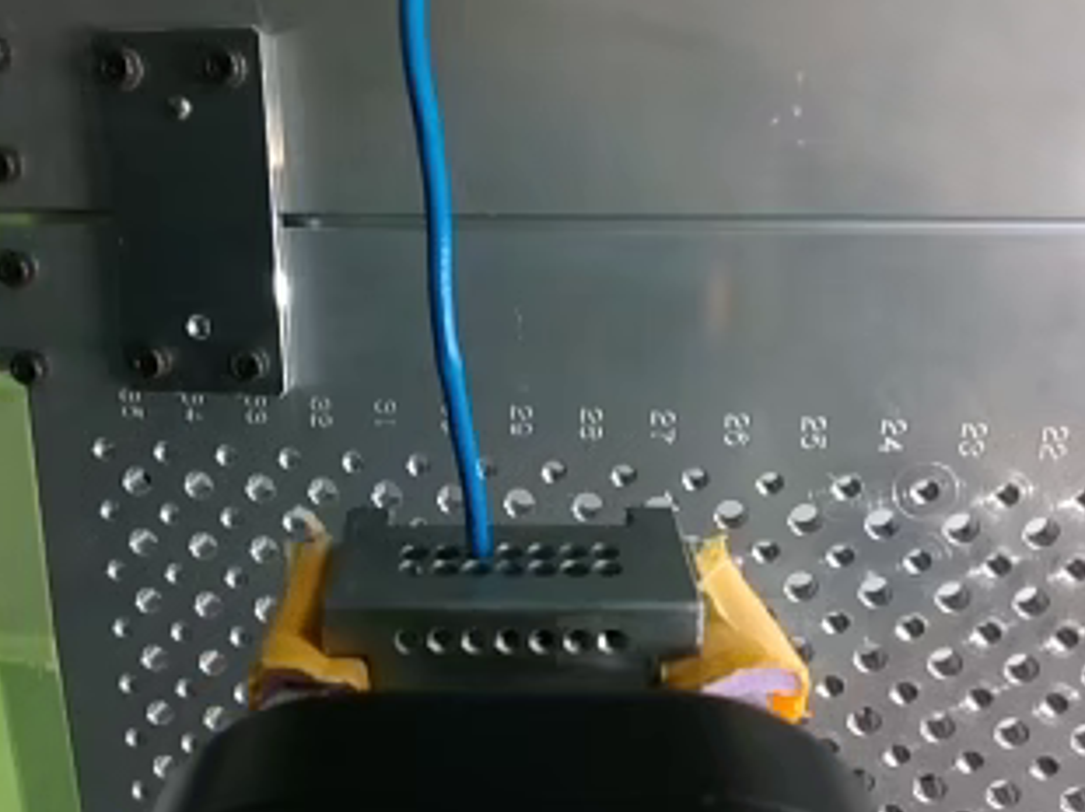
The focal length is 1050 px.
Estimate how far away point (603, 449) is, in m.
0.298
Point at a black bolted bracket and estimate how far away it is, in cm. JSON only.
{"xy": [180, 82], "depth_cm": 28.7}
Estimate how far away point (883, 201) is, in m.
0.266
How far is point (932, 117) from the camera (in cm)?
25.9
